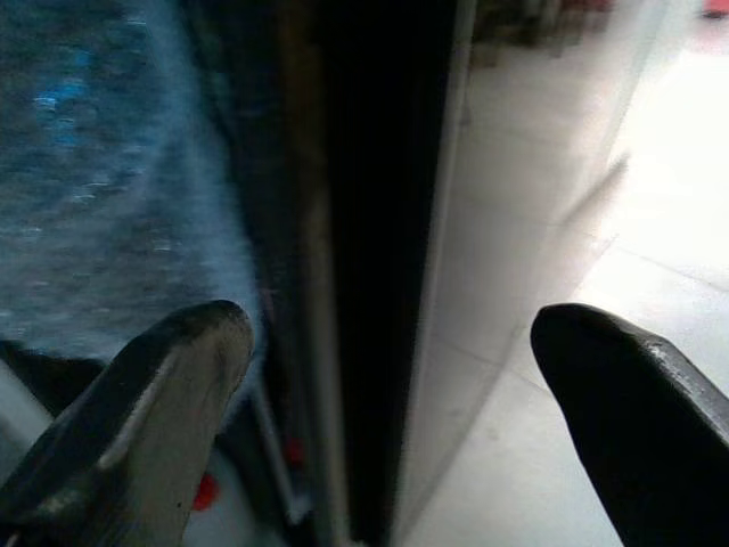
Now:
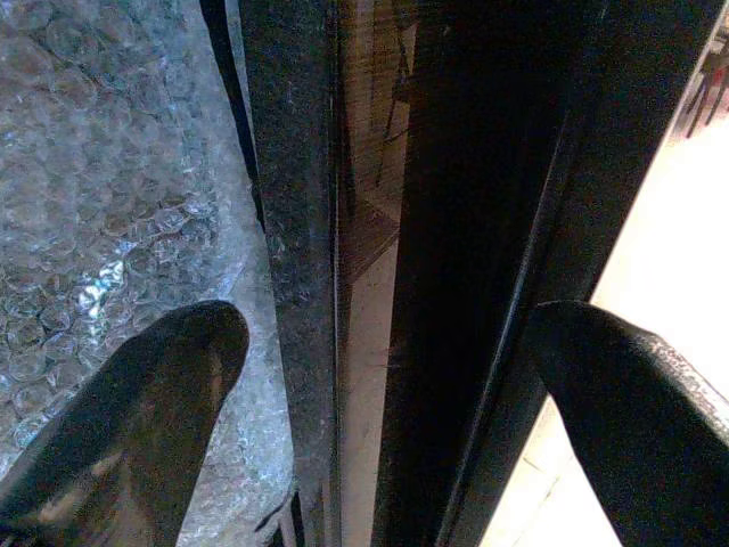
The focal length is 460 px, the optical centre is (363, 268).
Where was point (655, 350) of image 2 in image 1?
on the gripper
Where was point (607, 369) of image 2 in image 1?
on the gripper
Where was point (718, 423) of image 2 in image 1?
on the gripper
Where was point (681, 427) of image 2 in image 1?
on the gripper
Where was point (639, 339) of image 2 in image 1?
on the gripper
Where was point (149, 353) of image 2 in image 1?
on the gripper
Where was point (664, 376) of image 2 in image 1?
on the gripper
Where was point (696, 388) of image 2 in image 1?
on the gripper
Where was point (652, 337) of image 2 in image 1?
on the gripper
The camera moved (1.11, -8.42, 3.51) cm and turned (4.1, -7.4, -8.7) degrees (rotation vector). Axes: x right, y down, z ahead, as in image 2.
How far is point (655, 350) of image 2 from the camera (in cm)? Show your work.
Match in image 1: it moves with the camera, so can't triangulate
Estimated depth: about 7.0 cm
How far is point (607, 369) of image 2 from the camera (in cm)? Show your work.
Match in image 1: it moves with the camera, so can't triangulate
Estimated depth: about 8.0 cm
